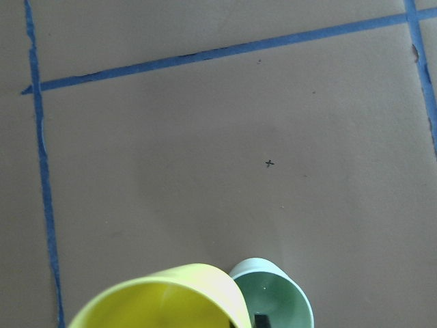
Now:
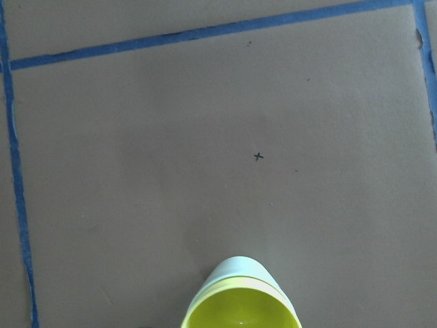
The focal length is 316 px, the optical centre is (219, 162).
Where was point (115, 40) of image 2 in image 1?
[136, 61]
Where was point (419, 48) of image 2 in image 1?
[416, 61]
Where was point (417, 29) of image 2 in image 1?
[413, 45]
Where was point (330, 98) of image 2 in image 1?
[335, 108]
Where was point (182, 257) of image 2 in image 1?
[200, 260]
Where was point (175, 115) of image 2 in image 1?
[191, 128]
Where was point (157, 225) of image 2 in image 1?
[176, 230]
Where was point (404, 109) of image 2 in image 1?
[404, 117]
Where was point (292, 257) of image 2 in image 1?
[304, 258]
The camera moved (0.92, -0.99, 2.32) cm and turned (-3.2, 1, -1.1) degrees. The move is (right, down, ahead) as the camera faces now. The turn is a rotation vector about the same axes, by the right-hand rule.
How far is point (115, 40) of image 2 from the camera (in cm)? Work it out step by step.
Match in image 1: (136, 61)
Lens distortion: small
With the camera's turn undone = (136, 61) rotated by (3.2, -1, 1.1) degrees = (131, 39)
Parallax in x = 131 - 115 = 16 px
Pixels from centre = 131 - 219 = -88 px
Depth = (focal length * move right - pixels from centre * move ahead) / parallax = (316 * 0.92 - (-88) * 2.32) / 16 = (290.72 - (-204.16)) / 16 = 494.88 / 16 = 30.9 cm
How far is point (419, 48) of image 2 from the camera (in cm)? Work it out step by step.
Match in image 1: (416, 61)
Lens distortion: small
With the camera's turn undone = (416, 61) rotated by (3.2, -1, 1.1) degrees = (414, 46)
Parallax in x = 414 - 419 = -5 px, too small to triangulate
Depth by eye ≈ 29.0 cm
